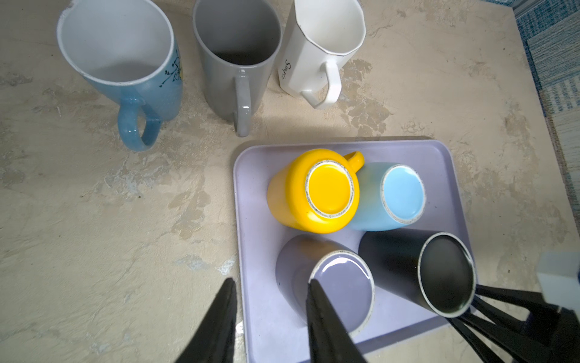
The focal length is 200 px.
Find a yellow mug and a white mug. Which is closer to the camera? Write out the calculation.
Yellow mug: pixel (313, 191), depth ~ 18.9 cm
White mug: pixel (325, 31), depth ~ 25.7 cm
Depths: 18.9 < 25.7
Closer: yellow mug
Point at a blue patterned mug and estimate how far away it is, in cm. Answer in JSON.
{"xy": [115, 37], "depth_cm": 19.9}
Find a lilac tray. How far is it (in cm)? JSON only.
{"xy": [276, 334], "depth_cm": 25.2}
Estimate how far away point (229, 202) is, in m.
0.266
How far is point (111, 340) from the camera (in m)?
0.214
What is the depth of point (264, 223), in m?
0.270
